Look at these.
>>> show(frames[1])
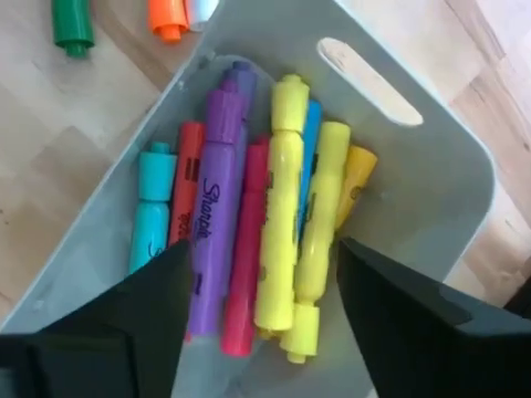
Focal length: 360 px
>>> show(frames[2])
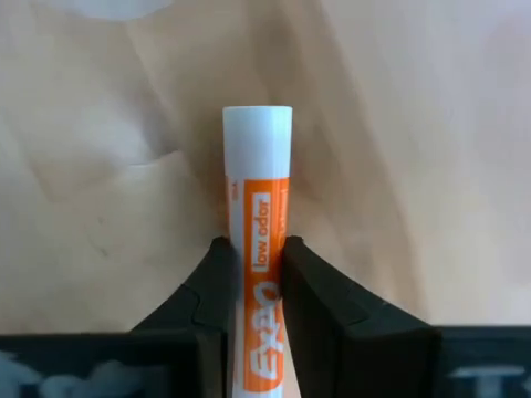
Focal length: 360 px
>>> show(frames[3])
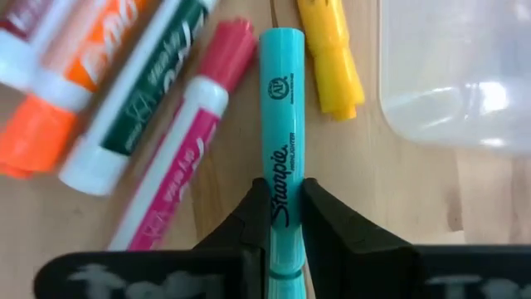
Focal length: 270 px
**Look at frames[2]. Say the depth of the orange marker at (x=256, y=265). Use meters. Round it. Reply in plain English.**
Looks like 0.10 metres.

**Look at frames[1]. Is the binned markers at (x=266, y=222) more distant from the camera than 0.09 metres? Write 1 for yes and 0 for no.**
1

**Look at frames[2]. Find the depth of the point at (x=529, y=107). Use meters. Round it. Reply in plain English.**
It's roughly 0.13 metres from the lens.

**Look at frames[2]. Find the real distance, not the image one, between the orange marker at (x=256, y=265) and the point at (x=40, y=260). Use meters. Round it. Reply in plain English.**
Looks like 0.07 metres.

